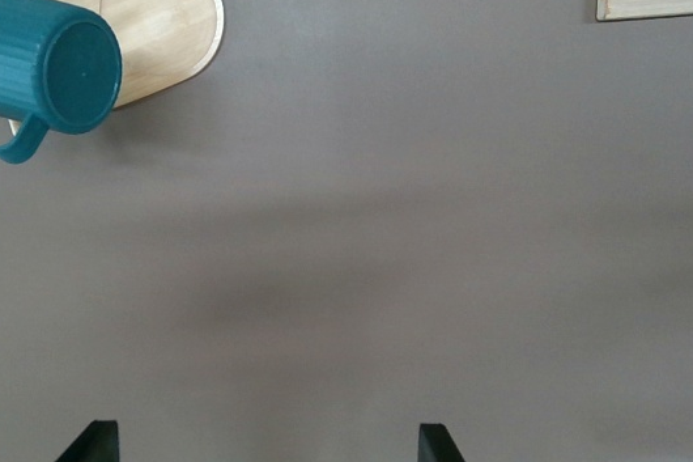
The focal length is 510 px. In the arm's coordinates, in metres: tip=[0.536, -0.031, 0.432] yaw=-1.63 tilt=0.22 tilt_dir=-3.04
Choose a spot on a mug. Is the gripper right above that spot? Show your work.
Mug: pixel (7, 53)
Where the gripper would land: (280, 179)
Offset right in the picture ≈ -0.148 m
Offset up in the picture ≈ 0.126 m
Picture right, in the arm's axes = (cos(yaw), sin(yaw)) = (cos(-1.63), sin(-1.63)) = (-0.059, -0.998)
Picture up, in the arm's axes = (-sin(yaw), cos(yaw)) = (0.998, -0.059)
Move = offset right · picture right + offset up · picture up = -0.148 · (-0.059, -0.998) + 0.126 · (0.998, -0.059) = (0.134, 0.140) m
Target = tip + move = (0.536, -0.031) + (0.134, 0.140) = (0.670, 0.109) m
Length of the move = √(0.134² + 0.140²) = 0.194 m
Lined up (within 0.02 m)? 0.194 ≥ 0.02, so no
